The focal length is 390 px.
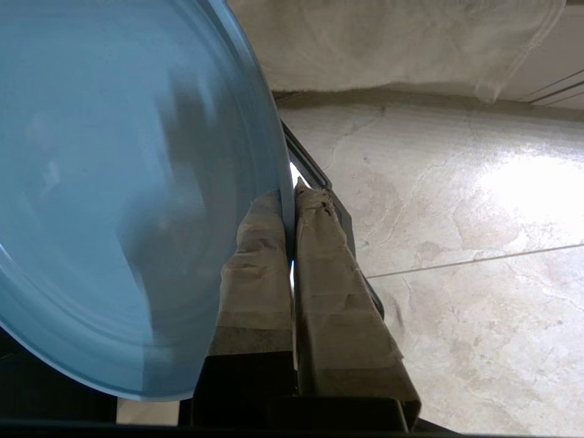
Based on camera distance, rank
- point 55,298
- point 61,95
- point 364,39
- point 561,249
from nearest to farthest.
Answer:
point 61,95
point 55,298
point 364,39
point 561,249

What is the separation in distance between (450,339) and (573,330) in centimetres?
16.5

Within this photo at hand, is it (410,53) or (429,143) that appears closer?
(410,53)

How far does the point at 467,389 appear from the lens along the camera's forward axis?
65.1 cm

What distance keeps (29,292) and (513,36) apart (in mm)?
287

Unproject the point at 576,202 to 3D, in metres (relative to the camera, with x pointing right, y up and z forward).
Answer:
(0.390, 0.023, 0.570)

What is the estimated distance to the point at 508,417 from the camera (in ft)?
2.100

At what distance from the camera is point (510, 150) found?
0.583 meters

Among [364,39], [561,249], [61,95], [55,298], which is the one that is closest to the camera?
[61,95]

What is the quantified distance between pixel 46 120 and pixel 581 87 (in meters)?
0.438

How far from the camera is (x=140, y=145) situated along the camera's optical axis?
0.157 metres

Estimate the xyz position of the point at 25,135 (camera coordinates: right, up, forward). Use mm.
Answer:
(-120, 37, 164)

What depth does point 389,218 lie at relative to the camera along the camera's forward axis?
64.8 centimetres

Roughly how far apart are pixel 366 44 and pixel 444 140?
39.7 centimetres

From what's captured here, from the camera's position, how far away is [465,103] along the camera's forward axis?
59.1 cm

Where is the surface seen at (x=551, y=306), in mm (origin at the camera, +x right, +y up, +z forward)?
(376, -128, 600)

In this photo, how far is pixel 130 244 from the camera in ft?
0.594

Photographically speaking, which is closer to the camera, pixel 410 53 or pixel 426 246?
pixel 410 53

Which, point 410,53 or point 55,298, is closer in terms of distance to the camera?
point 55,298

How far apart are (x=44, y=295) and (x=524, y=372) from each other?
67.7 centimetres

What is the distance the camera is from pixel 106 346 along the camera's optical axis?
186 millimetres

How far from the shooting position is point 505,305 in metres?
0.617

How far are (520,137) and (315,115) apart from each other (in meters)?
0.299
